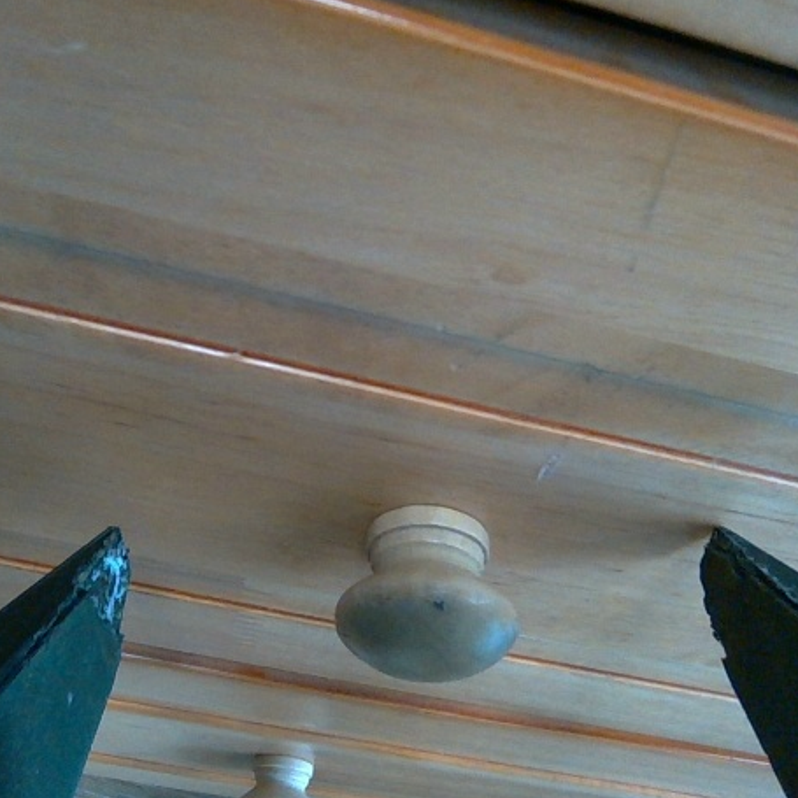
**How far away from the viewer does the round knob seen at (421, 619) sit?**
About 9.1 cm

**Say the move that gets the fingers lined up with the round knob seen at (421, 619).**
Right: 0.2 cm; down: 0.2 cm

